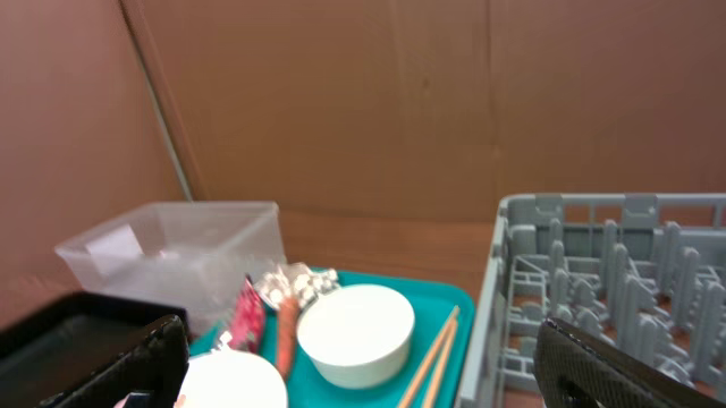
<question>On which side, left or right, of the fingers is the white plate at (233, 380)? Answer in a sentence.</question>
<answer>With respect to the fingers, the white plate at (233, 380) is located on the left.</answer>
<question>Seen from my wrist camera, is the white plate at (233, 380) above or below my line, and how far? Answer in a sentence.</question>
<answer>In the gripper's frame, the white plate at (233, 380) sits relative to its pointing line, up or down, at 252 mm down.</answer>
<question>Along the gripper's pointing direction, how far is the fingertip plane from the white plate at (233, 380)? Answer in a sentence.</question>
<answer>Looking down the gripper's axis, the fingertips are behind the white plate at (233, 380) by 194 mm.</answer>
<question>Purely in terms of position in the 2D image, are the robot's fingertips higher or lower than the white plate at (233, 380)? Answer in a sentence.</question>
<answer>In the 2D image, the robot's fingertips appear higher than the white plate at (233, 380).</answer>
